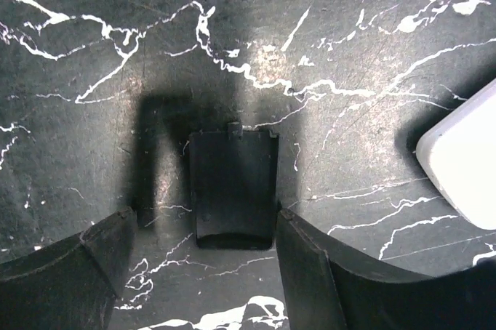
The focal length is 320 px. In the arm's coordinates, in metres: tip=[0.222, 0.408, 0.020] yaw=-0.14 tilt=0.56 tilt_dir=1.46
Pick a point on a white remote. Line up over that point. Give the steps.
White remote: at (473, 148)
Going straight down, the gripper lands at: (203, 212)
Gap right in the image ≈ 0.107 m
Gap up in the image ≈ 0.036 m
Image right, in the arm's axes = (cos(yaw), sin(yaw)) = (cos(-0.14), sin(-0.14)) = (0.990, -0.140)
Image up, in the arm's axes = (-sin(yaw), cos(yaw)) = (0.140, 0.990)
Move = gap right × image right + gap up × image up = 0.107 × (0.990, -0.140) + 0.036 × (0.140, 0.990) = (0.111, 0.021) m
Target = tip + move = (0.222, 0.408) + (0.111, 0.021) = (0.333, 0.429) m
Length of the move = √(0.111² + 0.021²) = 0.113 m
Lined up to begin with (within 0.02 m)? 0.113 ≥ 0.02, so no
